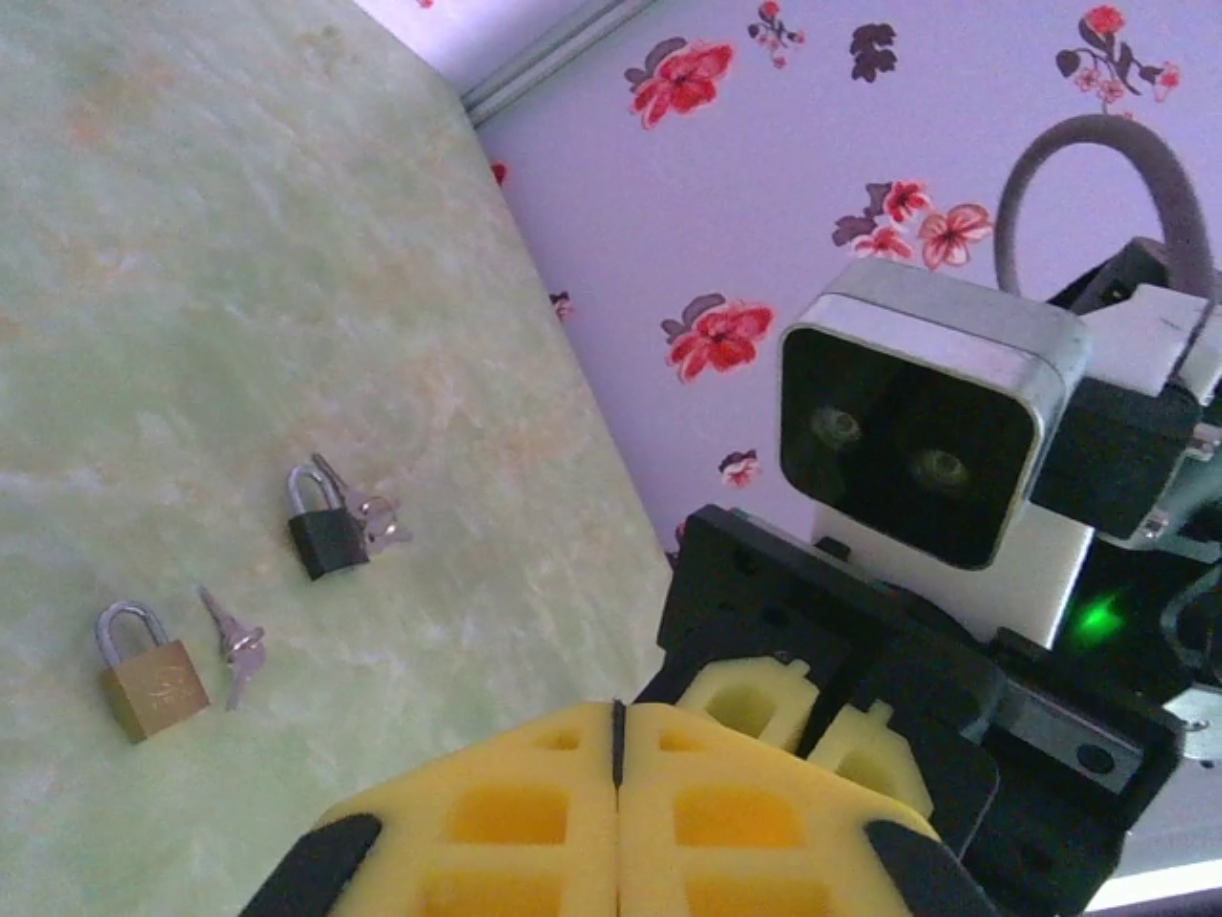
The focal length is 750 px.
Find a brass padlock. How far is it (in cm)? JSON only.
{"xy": [155, 688], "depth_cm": 22.8}
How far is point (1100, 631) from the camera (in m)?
0.178
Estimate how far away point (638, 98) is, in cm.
80.3
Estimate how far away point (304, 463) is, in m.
0.346
